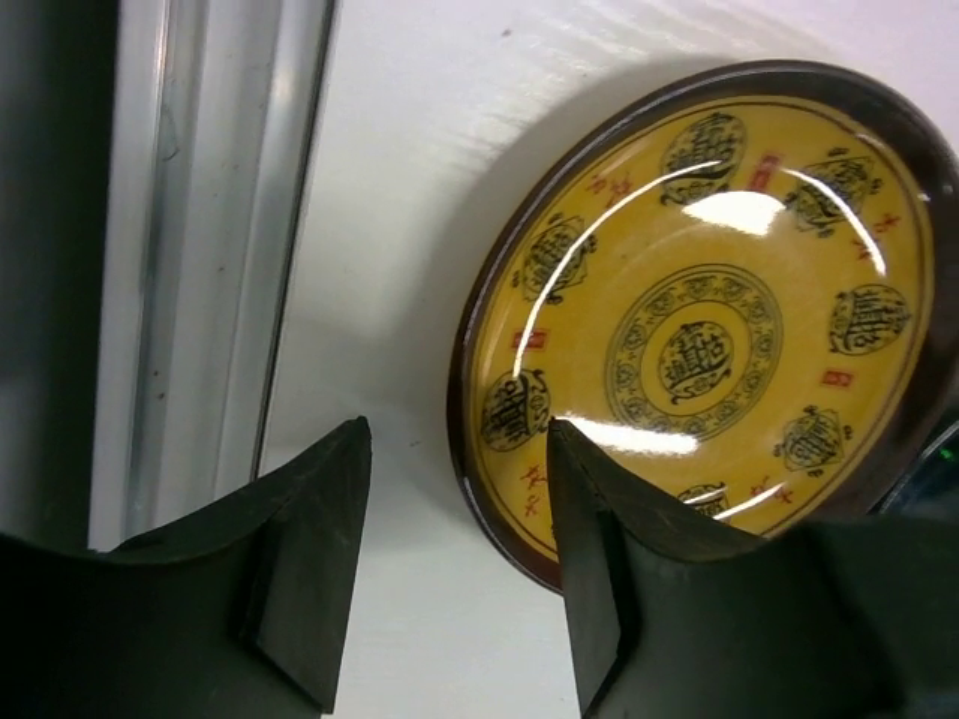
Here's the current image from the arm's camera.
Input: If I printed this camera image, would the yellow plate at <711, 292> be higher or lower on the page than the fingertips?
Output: In the camera image, the yellow plate at <711, 292> appears higher than the fingertips.
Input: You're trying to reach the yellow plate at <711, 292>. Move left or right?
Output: I'd say right.
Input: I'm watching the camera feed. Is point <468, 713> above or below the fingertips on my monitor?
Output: In the camera image, point <468, 713> is below the fingertips.
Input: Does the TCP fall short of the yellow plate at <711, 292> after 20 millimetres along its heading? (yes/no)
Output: yes
